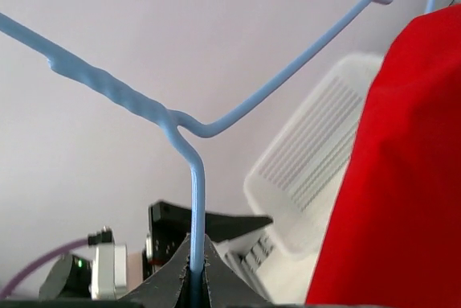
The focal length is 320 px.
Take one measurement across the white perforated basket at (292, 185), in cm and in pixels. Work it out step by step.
Real size ≈ 35.1 cm
Edge pixels: (273, 241), (329, 72)
Size in the image = √((329 - 273)² + (241 - 72)²) = 178 px
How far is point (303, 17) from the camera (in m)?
0.558
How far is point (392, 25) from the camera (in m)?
0.616
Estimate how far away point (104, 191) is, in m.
0.622
